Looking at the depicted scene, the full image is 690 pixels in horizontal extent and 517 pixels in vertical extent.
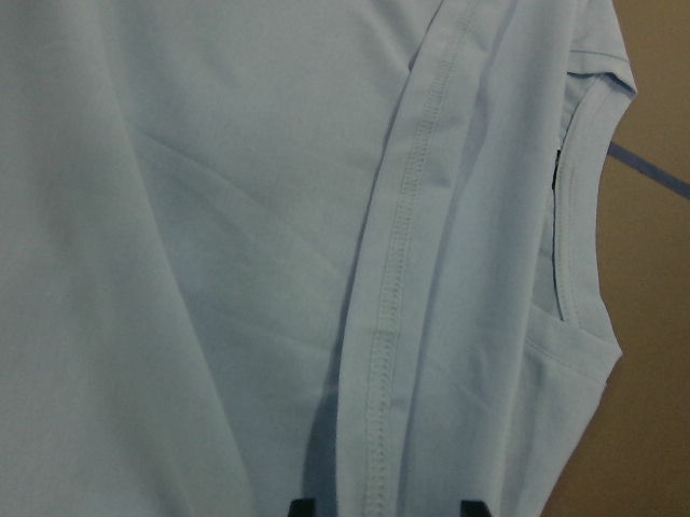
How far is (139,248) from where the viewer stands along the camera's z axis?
19.1cm

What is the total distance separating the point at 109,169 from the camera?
0.20 meters

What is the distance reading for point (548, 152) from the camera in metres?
0.25

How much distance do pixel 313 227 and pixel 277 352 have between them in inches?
2.17

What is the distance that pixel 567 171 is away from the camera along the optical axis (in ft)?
0.85

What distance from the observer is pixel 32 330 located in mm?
173

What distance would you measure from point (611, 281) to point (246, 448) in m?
0.19

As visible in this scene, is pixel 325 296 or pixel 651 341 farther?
pixel 651 341

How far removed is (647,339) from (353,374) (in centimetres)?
14.6

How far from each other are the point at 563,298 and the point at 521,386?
49mm

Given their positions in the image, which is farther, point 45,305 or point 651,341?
point 651,341

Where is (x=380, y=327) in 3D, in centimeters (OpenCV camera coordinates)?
(1.4, 2.9, 20.1)

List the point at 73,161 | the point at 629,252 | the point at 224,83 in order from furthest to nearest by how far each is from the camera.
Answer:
1. the point at 629,252
2. the point at 224,83
3. the point at 73,161

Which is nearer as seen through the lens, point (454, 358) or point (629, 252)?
point (454, 358)

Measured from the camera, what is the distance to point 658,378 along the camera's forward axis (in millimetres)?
228

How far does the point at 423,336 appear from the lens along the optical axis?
20.5 centimetres

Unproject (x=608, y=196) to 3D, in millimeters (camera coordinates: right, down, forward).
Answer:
(138, -32, 263)

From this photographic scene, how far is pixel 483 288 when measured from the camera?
219 mm

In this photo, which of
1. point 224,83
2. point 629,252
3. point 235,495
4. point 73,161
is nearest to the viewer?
point 235,495

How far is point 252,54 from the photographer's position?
0.780ft

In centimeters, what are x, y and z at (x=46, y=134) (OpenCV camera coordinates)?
(-12.0, -4.9, 20.0)

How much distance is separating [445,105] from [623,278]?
4.85 inches

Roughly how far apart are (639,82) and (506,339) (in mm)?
202
